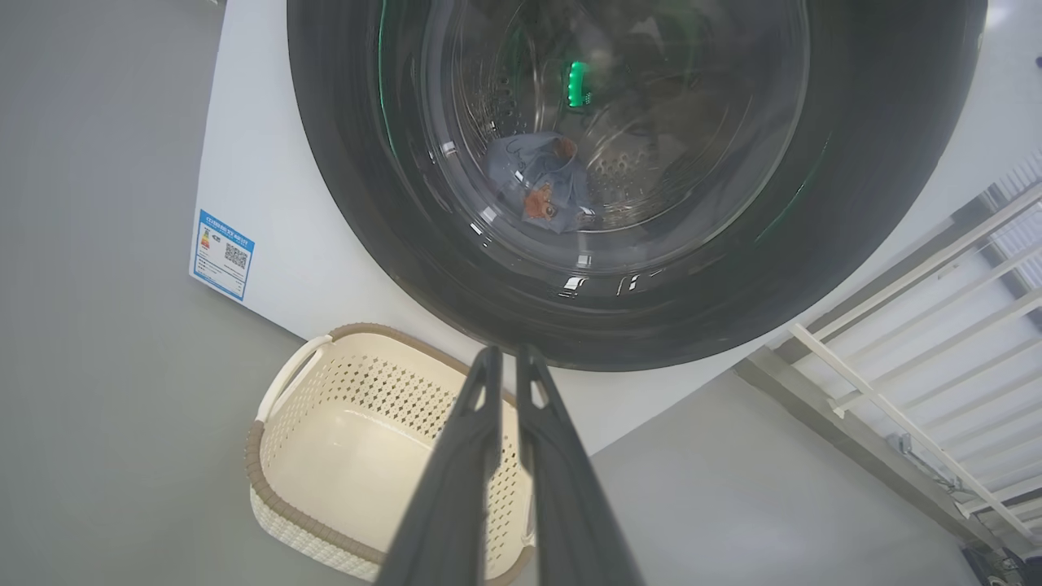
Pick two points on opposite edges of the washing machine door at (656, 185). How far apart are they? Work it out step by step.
Real size: about 47.7 cm
Edges: (326, 185), (923, 185)
Size in the image = 923 - 326 = 597 px
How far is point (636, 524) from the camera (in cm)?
70.1
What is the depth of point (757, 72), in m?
0.306
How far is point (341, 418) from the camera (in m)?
0.523
